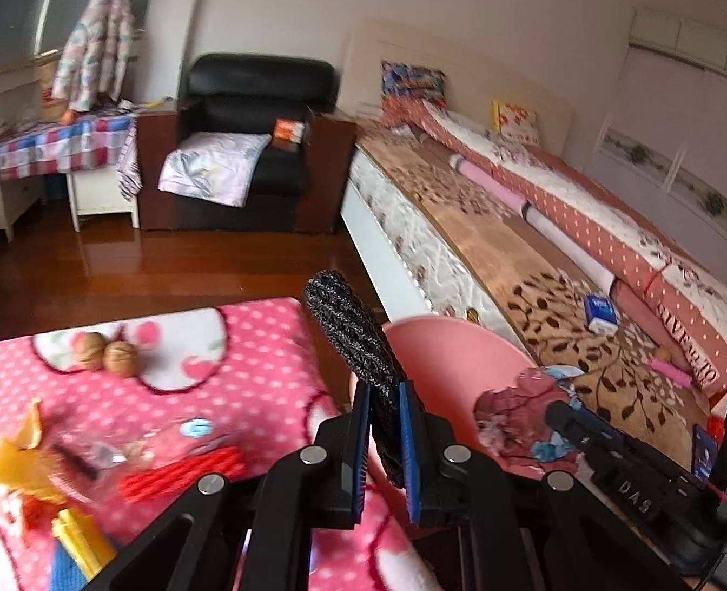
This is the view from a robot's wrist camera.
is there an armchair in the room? yes, a black one
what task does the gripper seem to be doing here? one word tidying
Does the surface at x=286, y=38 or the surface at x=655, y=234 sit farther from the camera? The surface at x=286, y=38 sits farther back.
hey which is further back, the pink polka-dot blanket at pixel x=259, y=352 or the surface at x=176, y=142 The surface at x=176, y=142 is further.
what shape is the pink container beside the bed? round, like a basin
